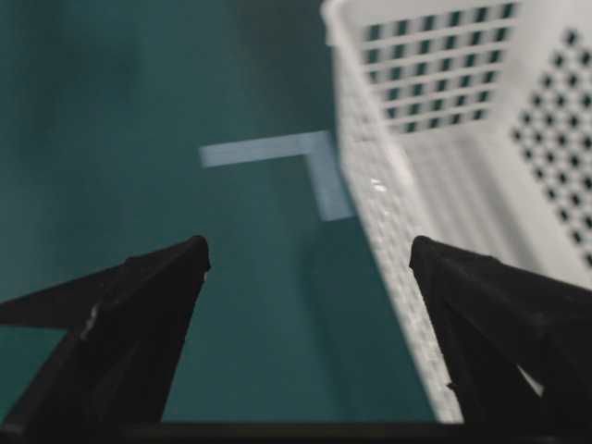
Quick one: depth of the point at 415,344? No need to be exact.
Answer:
I'd estimate 32 cm.
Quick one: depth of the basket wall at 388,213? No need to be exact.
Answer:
I'd estimate 28 cm.
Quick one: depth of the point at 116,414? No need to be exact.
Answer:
I'd estimate 12 cm.
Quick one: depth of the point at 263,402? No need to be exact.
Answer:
I'd estimate 31 cm.
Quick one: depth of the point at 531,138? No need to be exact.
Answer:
I'd estimate 37 cm.
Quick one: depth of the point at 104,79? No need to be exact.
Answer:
I'd estimate 44 cm.
